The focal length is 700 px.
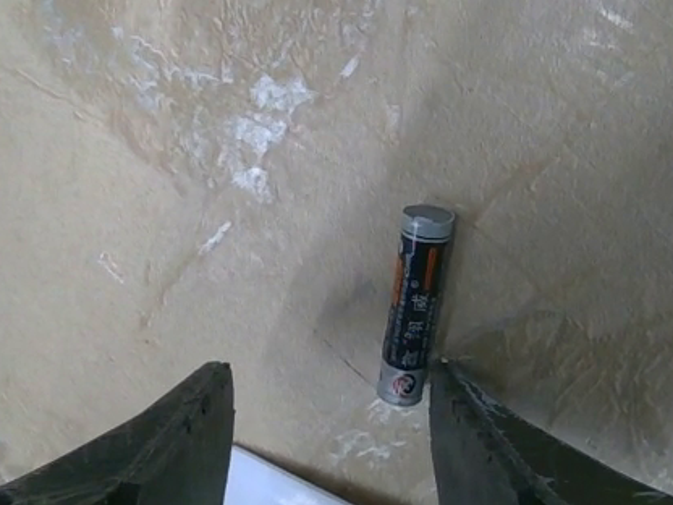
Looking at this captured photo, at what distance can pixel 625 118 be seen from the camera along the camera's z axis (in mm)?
120

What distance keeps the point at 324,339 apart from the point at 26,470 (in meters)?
0.13

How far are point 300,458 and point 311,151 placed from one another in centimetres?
7.9

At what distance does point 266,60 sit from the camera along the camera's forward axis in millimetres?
147

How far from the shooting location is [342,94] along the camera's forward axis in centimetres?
14.2

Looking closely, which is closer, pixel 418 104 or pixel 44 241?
pixel 418 104

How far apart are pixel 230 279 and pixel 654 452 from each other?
99 mm

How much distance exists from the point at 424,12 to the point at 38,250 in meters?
0.13

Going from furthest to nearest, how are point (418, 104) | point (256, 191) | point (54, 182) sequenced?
point (54, 182) > point (256, 191) > point (418, 104)

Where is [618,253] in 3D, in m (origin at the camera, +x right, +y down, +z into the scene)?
(0.051, 0.000, 0.127)

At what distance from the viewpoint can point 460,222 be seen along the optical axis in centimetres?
13.9

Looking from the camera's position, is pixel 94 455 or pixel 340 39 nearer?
pixel 94 455

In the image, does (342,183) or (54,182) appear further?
(54,182)

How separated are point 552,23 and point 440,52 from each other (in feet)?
0.07

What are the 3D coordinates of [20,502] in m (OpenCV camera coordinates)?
(-0.034, 0.026, 0.074)

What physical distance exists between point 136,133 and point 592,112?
103 mm

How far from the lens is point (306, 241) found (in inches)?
6.15

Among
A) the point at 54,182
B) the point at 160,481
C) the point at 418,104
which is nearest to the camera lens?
the point at 160,481

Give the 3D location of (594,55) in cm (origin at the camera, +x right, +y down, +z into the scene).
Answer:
(4.4, -3.3, 11.9)

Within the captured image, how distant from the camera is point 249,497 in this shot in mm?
186

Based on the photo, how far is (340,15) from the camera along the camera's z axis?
0.14 metres

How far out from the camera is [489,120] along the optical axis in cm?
13.1

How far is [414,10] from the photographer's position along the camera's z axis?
0.13 m
